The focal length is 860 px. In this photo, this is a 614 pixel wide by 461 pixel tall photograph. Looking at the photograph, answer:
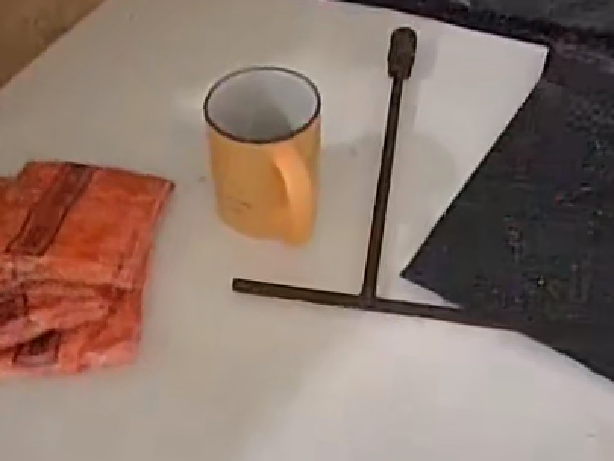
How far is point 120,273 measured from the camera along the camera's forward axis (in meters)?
0.560

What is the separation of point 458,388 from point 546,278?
0.099 metres

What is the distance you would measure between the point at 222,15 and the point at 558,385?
473 millimetres

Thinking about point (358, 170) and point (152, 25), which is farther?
point (152, 25)

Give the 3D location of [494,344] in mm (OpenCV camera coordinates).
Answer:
(119, 72, 559)

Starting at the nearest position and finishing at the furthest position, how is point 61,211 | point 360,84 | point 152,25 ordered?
point 61,211
point 360,84
point 152,25

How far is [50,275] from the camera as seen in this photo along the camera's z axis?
55.2 cm

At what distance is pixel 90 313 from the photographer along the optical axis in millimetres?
546

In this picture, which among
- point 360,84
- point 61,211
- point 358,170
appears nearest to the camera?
point 61,211

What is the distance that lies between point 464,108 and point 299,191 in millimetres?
211

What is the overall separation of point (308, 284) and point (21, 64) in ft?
1.210

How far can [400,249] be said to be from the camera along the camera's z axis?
0.604 m

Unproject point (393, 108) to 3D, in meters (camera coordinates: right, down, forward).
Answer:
(0.070, -0.100, 0.701)

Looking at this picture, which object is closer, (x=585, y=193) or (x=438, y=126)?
(x=585, y=193)

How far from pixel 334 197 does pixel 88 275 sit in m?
0.189

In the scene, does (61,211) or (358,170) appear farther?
(358,170)

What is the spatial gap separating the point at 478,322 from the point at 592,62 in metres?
0.291

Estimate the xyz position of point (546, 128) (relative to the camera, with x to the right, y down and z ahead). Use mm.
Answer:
(185, -80, 673)

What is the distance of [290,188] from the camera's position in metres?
0.561

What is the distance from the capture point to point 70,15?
802mm

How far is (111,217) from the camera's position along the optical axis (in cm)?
59.1

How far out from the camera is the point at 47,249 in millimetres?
562

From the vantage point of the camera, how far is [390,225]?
0.619 m
